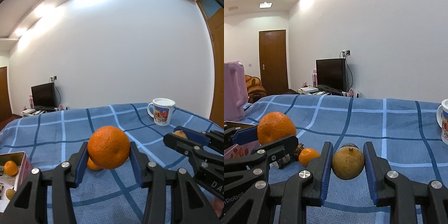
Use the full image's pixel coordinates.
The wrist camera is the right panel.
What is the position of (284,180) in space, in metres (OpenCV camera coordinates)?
(-0.090, 0.117, 0.224)

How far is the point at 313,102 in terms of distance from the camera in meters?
0.501

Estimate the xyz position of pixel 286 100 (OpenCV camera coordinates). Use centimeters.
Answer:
(-18.9, -4.2, 53.6)

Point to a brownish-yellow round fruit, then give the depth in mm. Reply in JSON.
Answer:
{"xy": [348, 164], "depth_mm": 102}

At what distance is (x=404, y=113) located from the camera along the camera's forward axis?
0.394m

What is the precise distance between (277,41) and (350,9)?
3.150 meters

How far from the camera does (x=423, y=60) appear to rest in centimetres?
107.4

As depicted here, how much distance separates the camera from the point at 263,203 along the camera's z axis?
0.172 ft

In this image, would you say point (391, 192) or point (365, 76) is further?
point (365, 76)

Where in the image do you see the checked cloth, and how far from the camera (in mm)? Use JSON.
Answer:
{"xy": [393, 134], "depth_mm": 355}

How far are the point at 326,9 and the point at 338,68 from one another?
1196 millimetres

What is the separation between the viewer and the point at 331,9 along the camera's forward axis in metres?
1.982

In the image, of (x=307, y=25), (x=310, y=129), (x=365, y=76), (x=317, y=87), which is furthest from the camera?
(x=307, y=25)

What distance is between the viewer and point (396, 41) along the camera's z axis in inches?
49.11

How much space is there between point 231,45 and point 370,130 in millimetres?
4691

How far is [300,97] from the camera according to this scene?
1.741 feet

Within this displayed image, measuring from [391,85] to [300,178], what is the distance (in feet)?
5.022

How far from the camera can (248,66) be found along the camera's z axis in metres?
3.693

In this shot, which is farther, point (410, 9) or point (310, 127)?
point (410, 9)

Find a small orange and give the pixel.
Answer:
(308, 156)
